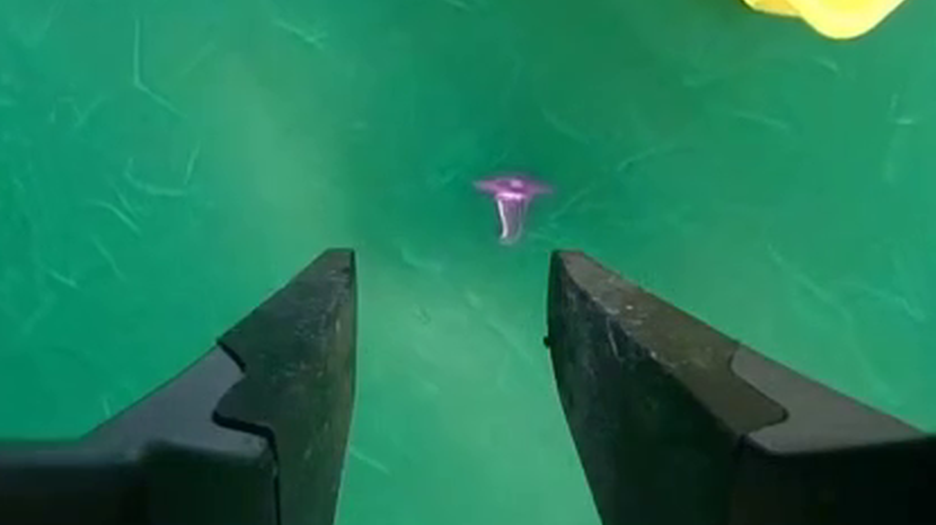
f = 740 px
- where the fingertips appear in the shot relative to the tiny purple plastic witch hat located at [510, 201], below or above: below
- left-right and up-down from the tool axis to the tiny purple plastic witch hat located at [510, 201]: 24 millimetres to the right and 38 millimetres down
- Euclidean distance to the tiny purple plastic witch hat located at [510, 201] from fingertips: 132 millimetres
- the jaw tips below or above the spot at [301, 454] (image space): above
